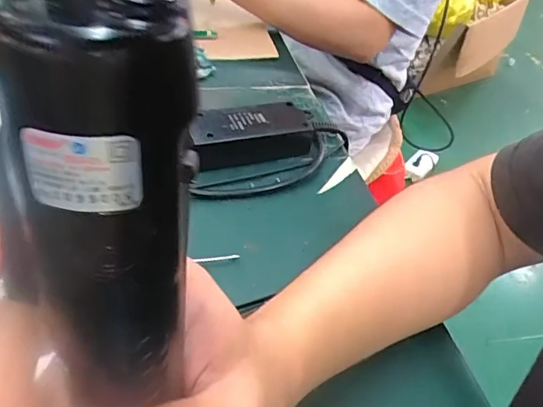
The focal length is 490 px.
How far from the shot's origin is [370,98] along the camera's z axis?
31.85 inches

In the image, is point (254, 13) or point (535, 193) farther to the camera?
point (254, 13)

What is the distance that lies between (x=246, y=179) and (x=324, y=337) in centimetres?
21.2

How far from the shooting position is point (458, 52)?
184.6cm

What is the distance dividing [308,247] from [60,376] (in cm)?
26.5

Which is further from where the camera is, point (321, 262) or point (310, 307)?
point (321, 262)

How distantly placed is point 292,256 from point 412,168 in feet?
4.57

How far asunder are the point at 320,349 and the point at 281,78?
1.303 feet

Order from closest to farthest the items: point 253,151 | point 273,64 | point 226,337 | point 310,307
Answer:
point 226,337 → point 310,307 → point 253,151 → point 273,64

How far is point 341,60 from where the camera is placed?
0.74 metres

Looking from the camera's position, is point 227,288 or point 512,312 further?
point 512,312

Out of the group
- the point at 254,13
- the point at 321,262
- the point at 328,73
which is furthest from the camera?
the point at 328,73

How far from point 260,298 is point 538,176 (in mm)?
197

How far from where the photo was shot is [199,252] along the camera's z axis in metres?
0.35

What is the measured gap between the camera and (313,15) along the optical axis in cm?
63.4

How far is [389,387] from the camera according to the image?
0.29 m

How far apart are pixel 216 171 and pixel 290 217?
7.9 centimetres

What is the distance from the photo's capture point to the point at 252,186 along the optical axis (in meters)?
0.42

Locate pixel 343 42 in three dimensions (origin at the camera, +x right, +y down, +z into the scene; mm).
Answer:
(101, -226, 686)

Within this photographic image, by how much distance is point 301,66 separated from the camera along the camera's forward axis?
0.77m

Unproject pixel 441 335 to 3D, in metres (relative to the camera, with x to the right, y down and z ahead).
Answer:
(0.110, 0.085, 0.317)

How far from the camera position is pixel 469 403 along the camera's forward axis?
11.63 inches

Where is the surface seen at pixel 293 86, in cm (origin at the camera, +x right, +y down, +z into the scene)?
(2.6, -13.5, 56.5)
